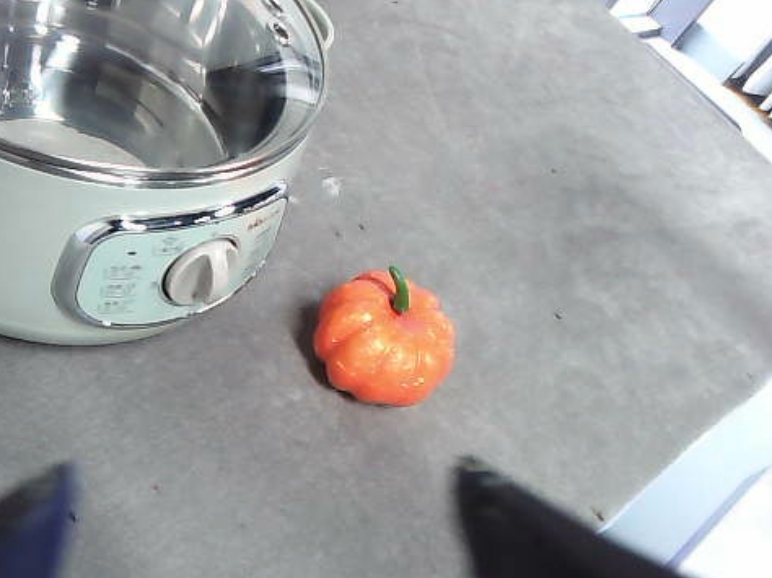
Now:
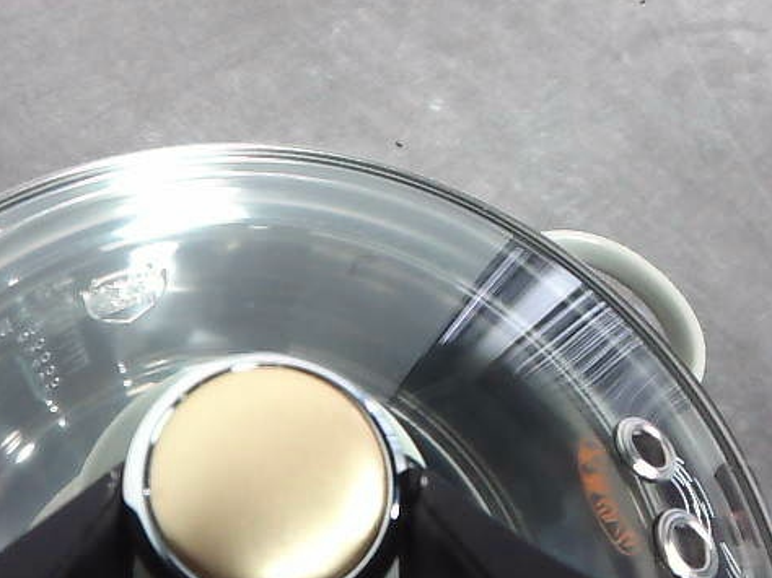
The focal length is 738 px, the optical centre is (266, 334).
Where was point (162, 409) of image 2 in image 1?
out of view
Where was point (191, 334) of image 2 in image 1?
out of view
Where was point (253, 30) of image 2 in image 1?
out of view
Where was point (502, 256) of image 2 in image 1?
out of view
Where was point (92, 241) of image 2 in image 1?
out of view
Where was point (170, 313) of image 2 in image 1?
out of view
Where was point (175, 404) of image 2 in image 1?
out of view
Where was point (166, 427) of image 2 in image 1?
out of view
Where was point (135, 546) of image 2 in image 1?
on the gripper
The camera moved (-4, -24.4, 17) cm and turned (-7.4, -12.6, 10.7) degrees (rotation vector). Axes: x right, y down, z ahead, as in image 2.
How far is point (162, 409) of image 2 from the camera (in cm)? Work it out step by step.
Match in image 1: out of view, so can't triangulate
Estimated depth ~ 11.5 cm
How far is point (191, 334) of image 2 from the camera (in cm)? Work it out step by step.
Match in image 1: out of view, so can't triangulate
Estimated depth ~ 19.7 cm
